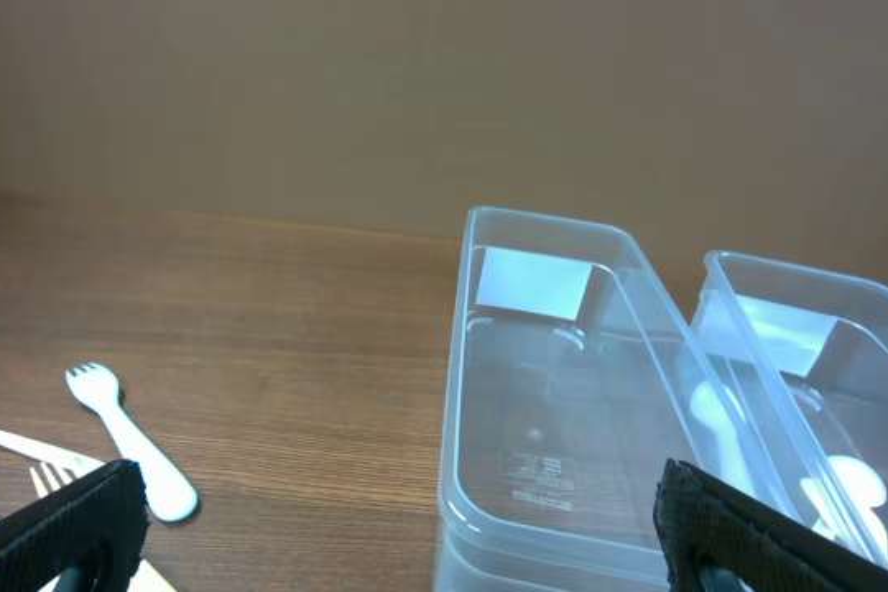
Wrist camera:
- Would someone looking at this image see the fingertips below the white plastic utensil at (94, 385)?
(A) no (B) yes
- B
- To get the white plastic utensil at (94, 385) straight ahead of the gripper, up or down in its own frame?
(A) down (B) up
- A
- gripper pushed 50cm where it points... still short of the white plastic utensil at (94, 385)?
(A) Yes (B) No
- B
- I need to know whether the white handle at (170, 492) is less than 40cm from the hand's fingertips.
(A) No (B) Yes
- B
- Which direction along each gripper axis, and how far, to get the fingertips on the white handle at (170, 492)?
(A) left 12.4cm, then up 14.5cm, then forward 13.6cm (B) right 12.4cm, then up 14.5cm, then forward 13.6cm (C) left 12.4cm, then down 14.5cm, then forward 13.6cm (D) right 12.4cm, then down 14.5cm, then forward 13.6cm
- C
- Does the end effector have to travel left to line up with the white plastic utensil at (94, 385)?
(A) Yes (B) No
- A
